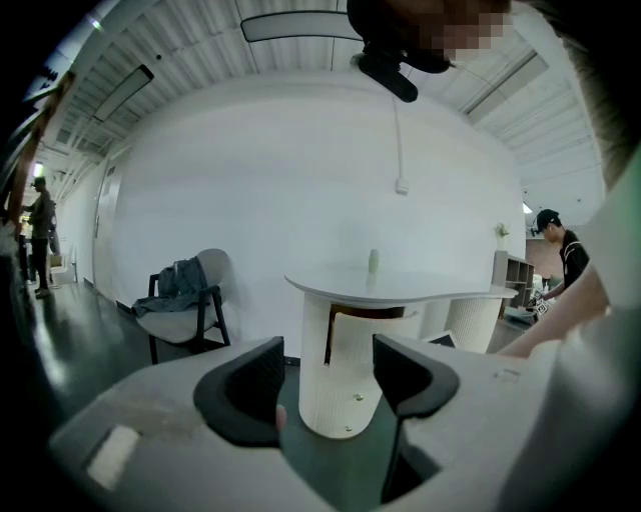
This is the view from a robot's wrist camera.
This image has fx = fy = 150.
From the lens, the surface at 350,174 is about 889 mm away.
The depth of the surface at 338,250 is 913 mm.
The distance of the surface at 338,250 from the surface at 212,174 is about 1059 mm.
The distance of the surface at 345,321 from the surface at 255,300 is about 784 mm.
The range from the camera to the surface at 255,300 is 915 mm.
Straight-line distance, the surface at 252,323 to the surface at 317,123: 1490 mm.
